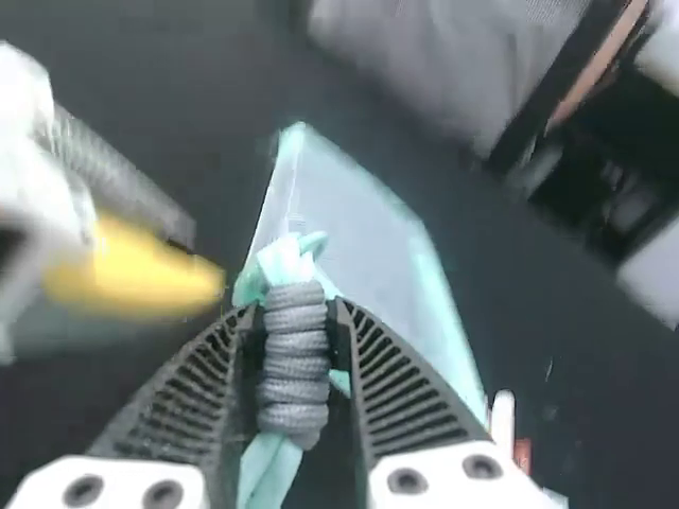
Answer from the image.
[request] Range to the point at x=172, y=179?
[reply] Roughly 32.2 cm
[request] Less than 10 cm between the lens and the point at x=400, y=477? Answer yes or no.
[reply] Yes
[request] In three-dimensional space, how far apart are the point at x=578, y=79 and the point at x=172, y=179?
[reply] Roughly 46.9 cm
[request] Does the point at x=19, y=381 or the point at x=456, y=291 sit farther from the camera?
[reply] The point at x=456, y=291
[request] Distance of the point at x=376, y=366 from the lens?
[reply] Roughly 9.9 cm
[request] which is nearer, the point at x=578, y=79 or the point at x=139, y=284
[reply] The point at x=139, y=284
